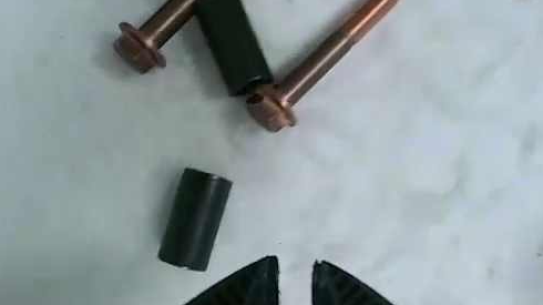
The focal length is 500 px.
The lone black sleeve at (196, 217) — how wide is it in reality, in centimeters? Around 1.7 cm
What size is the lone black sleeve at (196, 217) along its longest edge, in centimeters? Around 3.2 cm
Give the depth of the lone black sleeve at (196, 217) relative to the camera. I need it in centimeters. Around 17.0 cm
